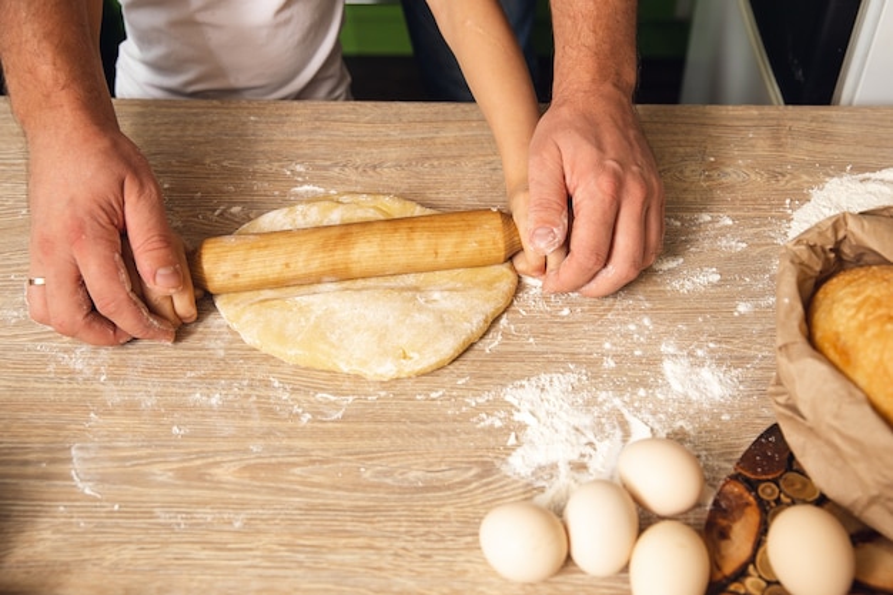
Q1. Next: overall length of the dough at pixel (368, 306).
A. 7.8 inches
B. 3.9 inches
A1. A.

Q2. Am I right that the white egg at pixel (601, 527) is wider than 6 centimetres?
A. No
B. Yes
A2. A.

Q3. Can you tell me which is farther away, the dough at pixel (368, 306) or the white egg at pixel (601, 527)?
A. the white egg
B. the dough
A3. B.

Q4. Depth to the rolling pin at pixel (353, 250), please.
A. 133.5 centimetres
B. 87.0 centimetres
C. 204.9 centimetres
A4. B.

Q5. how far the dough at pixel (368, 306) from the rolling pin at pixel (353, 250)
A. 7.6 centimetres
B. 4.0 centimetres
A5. B.

